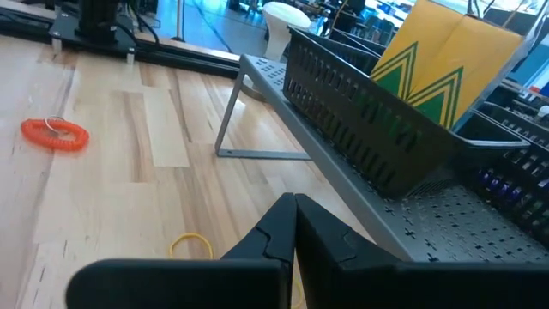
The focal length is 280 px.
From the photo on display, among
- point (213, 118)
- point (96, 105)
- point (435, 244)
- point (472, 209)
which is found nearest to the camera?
point (435, 244)

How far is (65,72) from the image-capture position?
0.40 metres

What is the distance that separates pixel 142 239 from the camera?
0.24 m

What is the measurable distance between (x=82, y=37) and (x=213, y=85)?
0.755 ft

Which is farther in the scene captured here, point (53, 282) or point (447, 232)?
point (53, 282)

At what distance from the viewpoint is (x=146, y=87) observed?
456mm

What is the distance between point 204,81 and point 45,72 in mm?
254

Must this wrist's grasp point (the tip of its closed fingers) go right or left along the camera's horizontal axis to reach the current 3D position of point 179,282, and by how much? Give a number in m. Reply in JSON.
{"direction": "left", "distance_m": 0.023}

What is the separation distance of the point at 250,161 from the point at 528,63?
3.29 meters

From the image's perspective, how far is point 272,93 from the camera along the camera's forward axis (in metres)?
0.25

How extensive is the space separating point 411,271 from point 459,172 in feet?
0.57

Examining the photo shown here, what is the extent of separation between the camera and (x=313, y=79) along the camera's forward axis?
19.7 cm

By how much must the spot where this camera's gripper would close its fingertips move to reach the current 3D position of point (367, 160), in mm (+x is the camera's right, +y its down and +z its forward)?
(47, -16, 58)

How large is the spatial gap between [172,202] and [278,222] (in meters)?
0.23

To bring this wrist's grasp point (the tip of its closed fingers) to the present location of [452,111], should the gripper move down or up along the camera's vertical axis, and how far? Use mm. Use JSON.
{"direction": "up", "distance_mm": 41}

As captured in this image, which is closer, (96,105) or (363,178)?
(363,178)

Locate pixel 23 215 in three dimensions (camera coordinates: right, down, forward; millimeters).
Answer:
(-198, 46, 219)

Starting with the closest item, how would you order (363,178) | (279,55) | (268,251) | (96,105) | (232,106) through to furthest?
(268,251) → (363,178) → (232,106) → (96,105) → (279,55)

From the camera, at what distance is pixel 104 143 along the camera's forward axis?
1.037 ft

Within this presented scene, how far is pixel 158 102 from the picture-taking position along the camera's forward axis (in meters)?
0.43

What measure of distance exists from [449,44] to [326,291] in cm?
13.5

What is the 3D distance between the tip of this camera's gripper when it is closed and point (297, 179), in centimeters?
28.8

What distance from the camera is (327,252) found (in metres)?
0.06

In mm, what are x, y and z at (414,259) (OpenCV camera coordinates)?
(67, 48, 130)

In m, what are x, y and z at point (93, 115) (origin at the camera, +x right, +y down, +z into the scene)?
(-0.225, -0.052, 0.349)

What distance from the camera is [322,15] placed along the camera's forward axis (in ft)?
12.92

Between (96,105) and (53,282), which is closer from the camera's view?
(53,282)
